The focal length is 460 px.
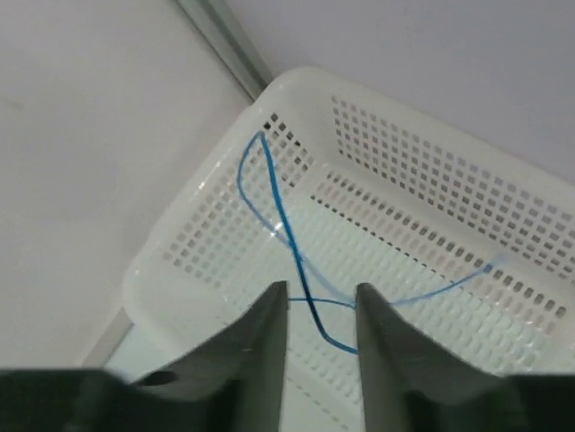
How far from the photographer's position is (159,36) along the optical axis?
1.343ft

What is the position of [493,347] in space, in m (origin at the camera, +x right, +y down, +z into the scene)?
(0.171, 0.109, 0.364)

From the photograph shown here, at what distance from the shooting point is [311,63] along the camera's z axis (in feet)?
1.313

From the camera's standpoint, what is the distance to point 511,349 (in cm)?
35.9

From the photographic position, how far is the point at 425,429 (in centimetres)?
4.6

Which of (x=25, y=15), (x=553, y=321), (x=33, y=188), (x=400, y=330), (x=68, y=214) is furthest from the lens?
(x=68, y=214)

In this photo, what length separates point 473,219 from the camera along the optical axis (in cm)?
38.1

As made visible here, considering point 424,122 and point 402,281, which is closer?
point 424,122

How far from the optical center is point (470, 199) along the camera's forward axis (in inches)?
14.35

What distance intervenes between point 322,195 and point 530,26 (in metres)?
0.281

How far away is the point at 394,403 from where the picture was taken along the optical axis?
0.064 metres

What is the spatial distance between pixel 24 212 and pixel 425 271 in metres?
0.340

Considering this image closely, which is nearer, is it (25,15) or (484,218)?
(25,15)

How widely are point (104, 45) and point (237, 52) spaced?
125 mm

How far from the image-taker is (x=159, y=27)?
0.405 m

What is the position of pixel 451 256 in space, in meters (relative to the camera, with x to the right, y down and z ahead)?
(0.146, 0.036, 0.402)

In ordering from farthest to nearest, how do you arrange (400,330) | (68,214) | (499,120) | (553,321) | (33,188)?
1. (68,214)
2. (33,188)
3. (553,321)
4. (499,120)
5. (400,330)

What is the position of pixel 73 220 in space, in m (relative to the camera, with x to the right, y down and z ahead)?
(-0.190, 0.005, 0.428)

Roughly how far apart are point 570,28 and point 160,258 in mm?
332

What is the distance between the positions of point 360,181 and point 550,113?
223 millimetres

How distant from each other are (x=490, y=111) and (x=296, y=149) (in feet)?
0.678

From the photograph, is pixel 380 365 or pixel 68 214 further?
pixel 68 214

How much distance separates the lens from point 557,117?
25.1cm
